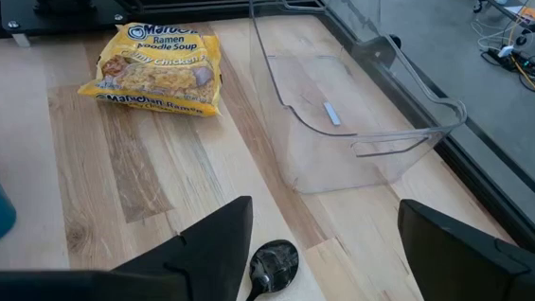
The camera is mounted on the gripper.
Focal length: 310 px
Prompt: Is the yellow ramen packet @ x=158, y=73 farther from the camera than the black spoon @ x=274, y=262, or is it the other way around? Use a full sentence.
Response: In terms of distance to the camera, between the yellow ramen packet @ x=158, y=73 and the black spoon @ x=274, y=262 the larger belongs to the yellow ramen packet.

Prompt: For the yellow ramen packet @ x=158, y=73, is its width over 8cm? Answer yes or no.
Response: Yes

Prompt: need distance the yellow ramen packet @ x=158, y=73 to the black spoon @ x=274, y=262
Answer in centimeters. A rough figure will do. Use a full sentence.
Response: The real-world distance between the yellow ramen packet @ x=158, y=73 and the black spoon @ x=274, y=262 is approximately 23cm.

